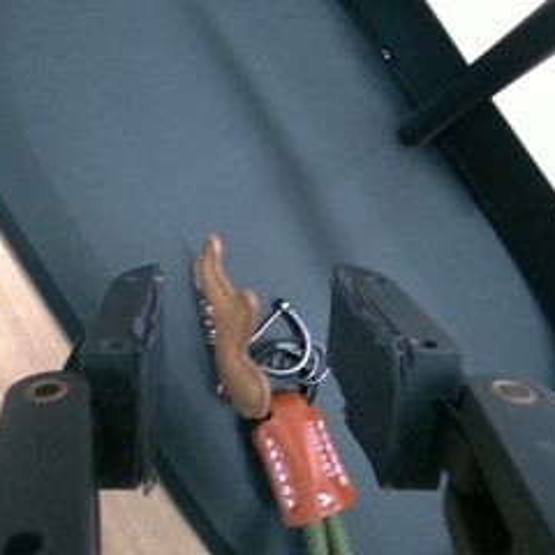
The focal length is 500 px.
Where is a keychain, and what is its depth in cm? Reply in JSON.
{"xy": [308, 479], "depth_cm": 15.7}
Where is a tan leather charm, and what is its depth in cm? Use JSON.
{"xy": [243, 385], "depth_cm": 16.1}
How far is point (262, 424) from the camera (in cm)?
16.7
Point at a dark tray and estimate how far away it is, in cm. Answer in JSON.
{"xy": [156, 123], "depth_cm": 18.3}
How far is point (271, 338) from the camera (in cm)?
17.8
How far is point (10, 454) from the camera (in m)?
0.06
